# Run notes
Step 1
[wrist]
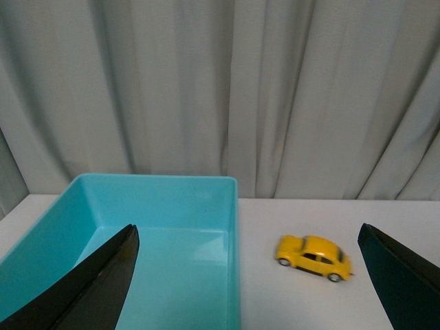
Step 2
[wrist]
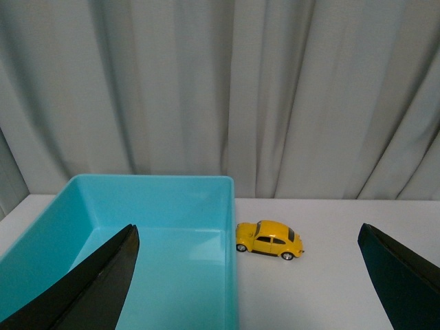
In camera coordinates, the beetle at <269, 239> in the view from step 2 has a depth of 39.8 cm.
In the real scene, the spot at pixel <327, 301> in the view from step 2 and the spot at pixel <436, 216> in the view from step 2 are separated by 31.6 cm, point to point.
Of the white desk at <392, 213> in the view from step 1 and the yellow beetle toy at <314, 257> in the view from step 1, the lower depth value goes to the yellow beetle toy.
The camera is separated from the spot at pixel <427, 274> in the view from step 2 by 7.3 cm.
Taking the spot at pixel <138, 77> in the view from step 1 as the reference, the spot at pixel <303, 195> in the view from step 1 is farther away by 12.1 cm.
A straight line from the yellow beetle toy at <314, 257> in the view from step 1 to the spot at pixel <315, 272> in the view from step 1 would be 2.6 cm long.
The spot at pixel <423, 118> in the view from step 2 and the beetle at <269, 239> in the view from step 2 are 31.6 cm apart.
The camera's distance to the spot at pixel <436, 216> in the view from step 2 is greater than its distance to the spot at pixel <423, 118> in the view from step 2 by 7.3 cm.
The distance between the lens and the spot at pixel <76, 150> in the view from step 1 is 49.5 cm.
